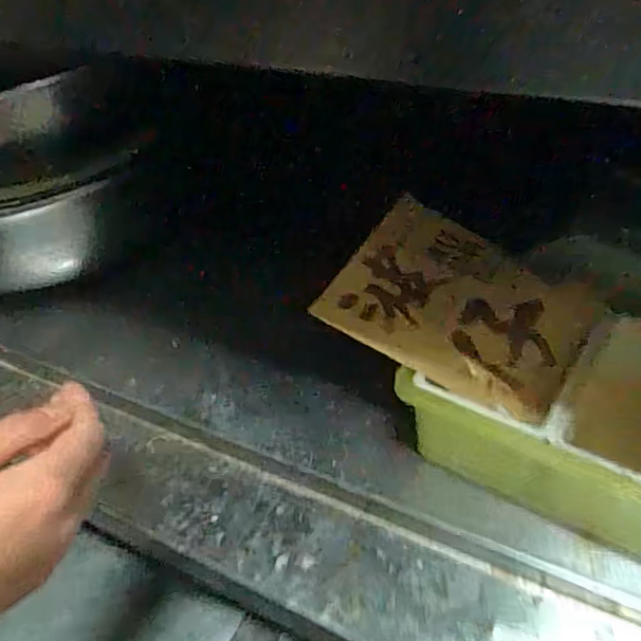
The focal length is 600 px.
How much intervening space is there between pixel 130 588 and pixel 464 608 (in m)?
0.33

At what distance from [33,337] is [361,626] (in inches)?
14.07

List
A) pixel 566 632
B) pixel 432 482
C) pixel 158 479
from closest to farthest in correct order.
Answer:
1. pixel 566 632
2. pixel 432 482
3. pixel 158 479

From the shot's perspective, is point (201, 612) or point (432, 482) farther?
point (201, 612)

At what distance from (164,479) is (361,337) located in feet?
0.55

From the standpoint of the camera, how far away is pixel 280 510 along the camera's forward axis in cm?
36.2

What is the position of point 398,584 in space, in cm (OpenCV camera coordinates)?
(4.2, 14.4, 32.6)

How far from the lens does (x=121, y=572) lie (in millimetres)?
537

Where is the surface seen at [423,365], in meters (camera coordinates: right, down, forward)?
(0.055, 0.024, 0.318)

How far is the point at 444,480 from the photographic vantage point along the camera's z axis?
13.64 inches

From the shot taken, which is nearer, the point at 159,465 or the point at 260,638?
the point at 159,465

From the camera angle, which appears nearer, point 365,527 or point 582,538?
point 582,538

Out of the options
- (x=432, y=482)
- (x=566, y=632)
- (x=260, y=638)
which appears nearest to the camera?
(x=566, y=632)

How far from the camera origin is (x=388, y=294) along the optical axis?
1.135ft

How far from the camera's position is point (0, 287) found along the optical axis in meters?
0.49

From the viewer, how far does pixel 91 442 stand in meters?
0.28

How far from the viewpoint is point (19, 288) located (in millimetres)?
497

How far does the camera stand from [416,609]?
0.32 m

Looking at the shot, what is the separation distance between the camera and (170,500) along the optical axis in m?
0.38

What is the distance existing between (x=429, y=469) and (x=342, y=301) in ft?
0.37

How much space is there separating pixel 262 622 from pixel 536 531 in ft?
0.92

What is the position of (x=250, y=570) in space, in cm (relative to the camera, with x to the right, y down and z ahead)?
(-4.0, 14.3, 34.0)
